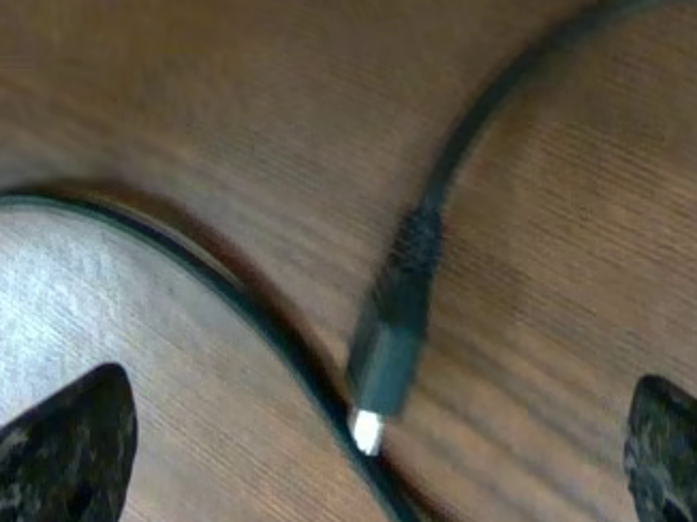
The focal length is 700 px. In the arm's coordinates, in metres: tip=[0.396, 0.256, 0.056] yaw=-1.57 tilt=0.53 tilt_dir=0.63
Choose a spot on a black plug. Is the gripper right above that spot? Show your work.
Black plug: at (388, 336)
Where the gripper would land: (480, 315)
Offset right in the picture ≈ -0.016 m
Offset up in the picture ≈ -0.003 m
Picture right, in the arm's axes = (cos(yaw), sin(yaw)) = (cos(-1.57), sin(-1.57)) = (0.001, -1.000)
Picture up, in the arm's axes = (-sin(yaw), cos(yaw)) = (1.000, 0.001)
Move = offset right × picture right + offset up × picture up = -0.016 × (0.001, -1.000) + (-0.003) × (1.000, 0.001) = (-0.003, 0.016) m
New position = tip + move = (0.396, 0.256) + (-0.003, 0.016) = (0.393, 0.272) m
Length of the move = √((-0.003)² + 0.016²) = 0.016 m
Lined up (within 0.02 m)? 0.016 < 0.02, so yes
